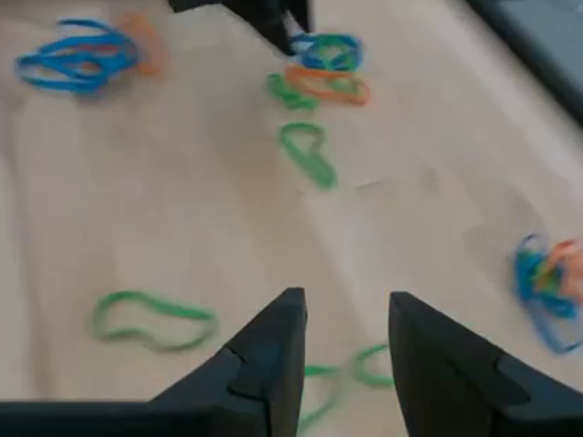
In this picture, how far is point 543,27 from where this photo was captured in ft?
7.351

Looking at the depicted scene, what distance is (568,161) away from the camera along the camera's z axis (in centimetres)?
41.6

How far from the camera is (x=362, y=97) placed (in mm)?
425

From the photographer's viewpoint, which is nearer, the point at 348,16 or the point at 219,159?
the point at 219,159

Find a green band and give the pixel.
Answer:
(149, 321)

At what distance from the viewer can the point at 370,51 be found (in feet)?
1.531

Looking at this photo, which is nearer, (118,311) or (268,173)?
(118,311)

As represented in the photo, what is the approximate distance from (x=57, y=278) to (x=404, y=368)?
0.869ft

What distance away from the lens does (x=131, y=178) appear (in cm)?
34.3

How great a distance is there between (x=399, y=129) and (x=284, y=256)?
0.170 meters

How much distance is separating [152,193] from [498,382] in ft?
1.009

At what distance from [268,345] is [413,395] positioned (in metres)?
0.032

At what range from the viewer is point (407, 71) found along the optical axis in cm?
45.7

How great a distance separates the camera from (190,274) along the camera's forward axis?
12.07 inches

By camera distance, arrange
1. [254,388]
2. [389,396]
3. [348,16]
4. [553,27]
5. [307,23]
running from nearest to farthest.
1. [254,388]
2. [389,396]
3. [307,23]
4. [348,16]
5. [553,27]

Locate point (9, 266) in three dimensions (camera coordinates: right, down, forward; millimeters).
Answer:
(-179, 30, 294)

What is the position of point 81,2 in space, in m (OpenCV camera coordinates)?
(-0.201, -0.207, 0.447)

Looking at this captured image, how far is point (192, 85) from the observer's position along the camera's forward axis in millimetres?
405
